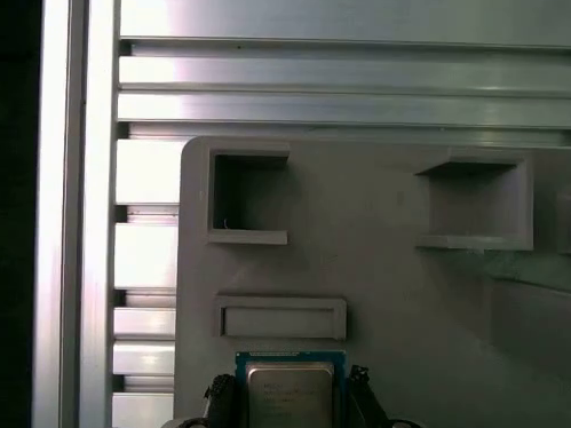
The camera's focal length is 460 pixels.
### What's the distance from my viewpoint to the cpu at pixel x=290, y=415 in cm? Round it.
The depth is 15 centimeters.

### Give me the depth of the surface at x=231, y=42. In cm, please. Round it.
I'd say 22 centimeters.

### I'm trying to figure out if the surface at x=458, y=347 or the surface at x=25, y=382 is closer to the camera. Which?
The surface at x=458, y=347, I think.

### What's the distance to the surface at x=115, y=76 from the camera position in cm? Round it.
Somewhere near 22 centimeters.

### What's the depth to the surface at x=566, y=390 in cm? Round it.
It's about 22 centimeters away.

